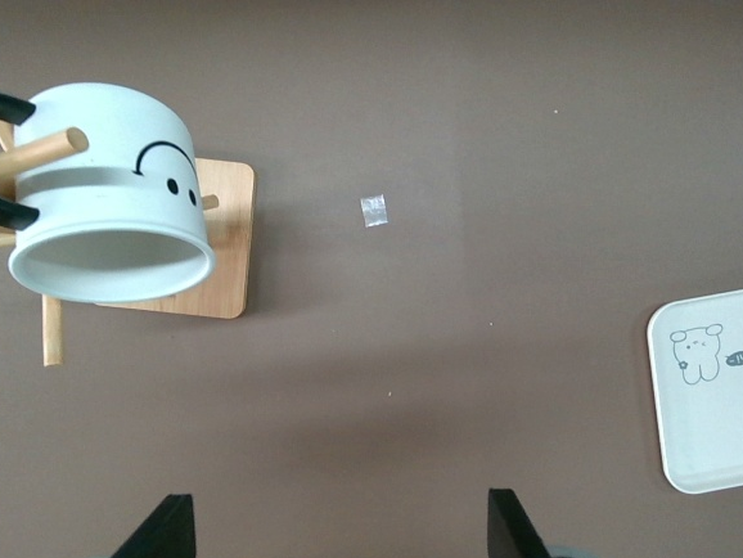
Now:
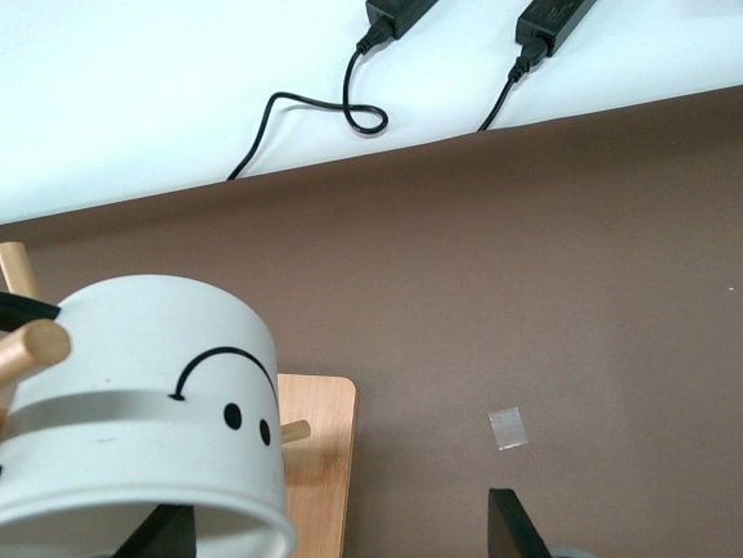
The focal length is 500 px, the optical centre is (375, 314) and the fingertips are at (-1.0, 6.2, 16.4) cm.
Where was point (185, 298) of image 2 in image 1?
[129, 104]
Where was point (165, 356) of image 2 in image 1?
[124, 146]
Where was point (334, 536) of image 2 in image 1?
[239, 285]
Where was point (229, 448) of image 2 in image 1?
[173, 204]
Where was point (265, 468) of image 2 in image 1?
[195, 218]
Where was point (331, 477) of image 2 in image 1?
[235, 243]
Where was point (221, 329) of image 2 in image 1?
[158, 128]
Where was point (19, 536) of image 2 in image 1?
[59, 250]
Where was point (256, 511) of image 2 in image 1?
[192, 239]
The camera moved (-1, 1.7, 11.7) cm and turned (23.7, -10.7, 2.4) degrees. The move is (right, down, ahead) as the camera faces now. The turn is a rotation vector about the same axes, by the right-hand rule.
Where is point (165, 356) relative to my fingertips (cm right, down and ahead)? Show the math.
In image 1: (124, 146)
Lens distortion: small
Without the rotation = (124, 146) rotated by (-23.7, 10.7, -2.4) degrees = (239, 371)
Parallax in x = 239 - 165 = 74 px
Pixels from centre = 239 - 375 = -136 px
Depth = (focal length × move right - pixels from centre × move ahead) / parallax = (500 × (-1) - (-136) × 11.7) / 74 = (-500 - (-1591.2)) / 74 = 1091.2 / 74 = 14.7 cm
Right of the camera = (x - centre x) × depth / focal length = (165 - 375) × 14.7 / 500 = -6.2 cm
Down from the camera = (y - centre y) × depth / focal length = (356 - 314) × 14.7 / 500 = 1.2 cm
Offset = (right, down, depth) - fingertips = (-6.2, 1.2, 14.7) - (-1.0, 6.2, 16.4) = (-5.2, -5.0, -1.7) cm
If I closed now, would that point be between the fingertips? no
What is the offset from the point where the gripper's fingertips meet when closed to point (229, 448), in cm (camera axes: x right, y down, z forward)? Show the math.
In image 1: (173, 204)
Lens distortion: small
Without the rotation = (173, 204) rotated by (-23.7, 10.7, -2.4) degrees = (276, 421)
Parallax in x = 276 - 229 = 47 px
Pixels from centre = 276 - 375 = -99 px
Depth = (focal length × move right - pixels from centre × move ahead) / parallax = (500 × (-1) - (-99) × 11.7) / 47 = (-500 - (-1158.3)) / 47 = 658.3 / 47 = 14.0 cm
Right of the camera = (x - centre x) × depth / focal length = (229 - 375) × 14.0 / 500 = -4.1 cm
Down from the camera = (y - centre y) × depth / focal length = (448 - 314) × 14.0 / 500 = 3.8 cm
Offset = (right, down, depth) - fingertips = (-4.1, 3.8, 14.0) - (-1.0, 6.2, 16.4) = (-3.1, -2.4, -2.4) cm
If I closed now, would that point be between the fingertips? no
